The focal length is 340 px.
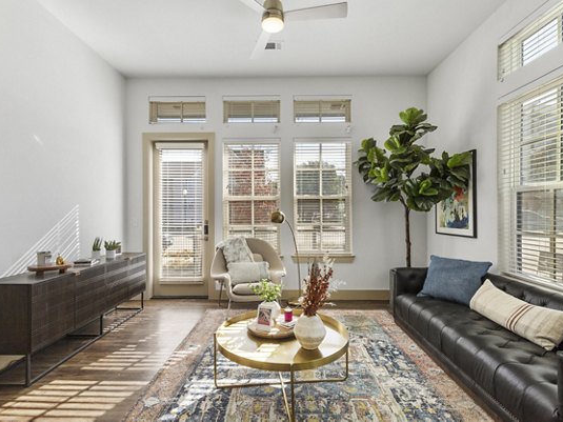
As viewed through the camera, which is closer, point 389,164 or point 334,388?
point 334,388

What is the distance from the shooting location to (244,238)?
4739 mm

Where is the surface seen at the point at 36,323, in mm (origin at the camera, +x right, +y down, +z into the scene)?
(-1863, 855, 2571)

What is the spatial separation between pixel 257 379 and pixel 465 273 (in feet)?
7.18

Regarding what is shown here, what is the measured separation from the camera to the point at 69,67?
376 centimetres

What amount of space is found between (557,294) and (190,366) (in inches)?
113

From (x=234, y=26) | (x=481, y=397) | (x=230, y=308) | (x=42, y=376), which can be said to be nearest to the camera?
(x=481, y=397)

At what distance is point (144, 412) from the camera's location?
219 cm

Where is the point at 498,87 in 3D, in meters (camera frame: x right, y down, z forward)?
(2.18, -1.24, 3.48)

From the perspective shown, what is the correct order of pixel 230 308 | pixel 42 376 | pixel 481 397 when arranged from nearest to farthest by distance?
1. pixel 481 397
2. pixel 42 376
3. pixel 230 308

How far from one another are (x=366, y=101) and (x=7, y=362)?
16.9 ft

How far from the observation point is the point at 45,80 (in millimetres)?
3363

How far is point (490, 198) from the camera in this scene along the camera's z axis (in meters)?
3.59

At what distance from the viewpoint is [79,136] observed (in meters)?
3.95

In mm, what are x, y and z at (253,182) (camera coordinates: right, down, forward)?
(-427, -424, 5100)

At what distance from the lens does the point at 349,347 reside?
3.24 meters

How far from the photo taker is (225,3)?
3.27 meters

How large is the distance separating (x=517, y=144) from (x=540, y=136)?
0.30m

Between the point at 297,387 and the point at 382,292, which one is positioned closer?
the point at 297,387

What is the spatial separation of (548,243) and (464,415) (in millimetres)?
1610

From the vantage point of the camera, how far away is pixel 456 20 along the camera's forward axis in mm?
3666

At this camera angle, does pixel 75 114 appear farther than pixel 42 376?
Yes

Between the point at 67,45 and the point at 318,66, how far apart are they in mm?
3035
